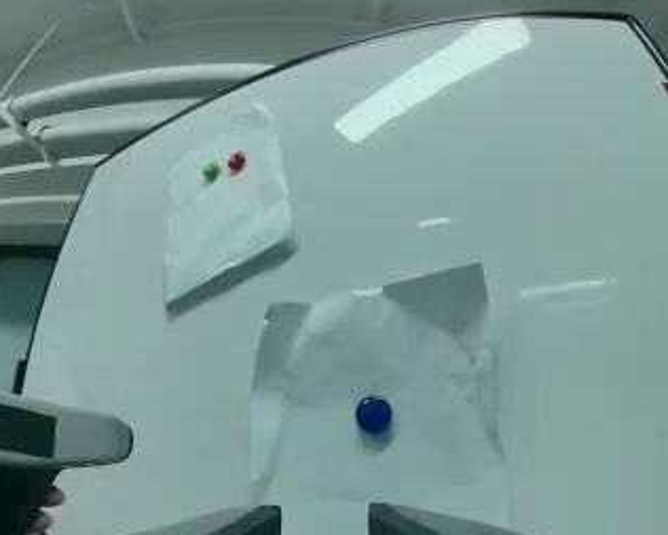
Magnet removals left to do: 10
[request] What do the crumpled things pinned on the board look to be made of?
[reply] They look like they're made of thin white paper.
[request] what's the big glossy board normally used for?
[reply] Writing and drawing with dry-erase markers
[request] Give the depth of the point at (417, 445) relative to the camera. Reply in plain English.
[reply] Estimated at 20.8 cm.
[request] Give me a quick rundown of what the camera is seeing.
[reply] The camera is looking up at a glossy whiteboard with two crumpled sheets of paper held on by small round coloured magnets. Gripper fingers show along the bottom edge, and another grey and black device is at the left with some fingertips below it. White pipes run near the ceiling in the upper left.
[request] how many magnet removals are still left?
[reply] There are 10 magnet removals left.
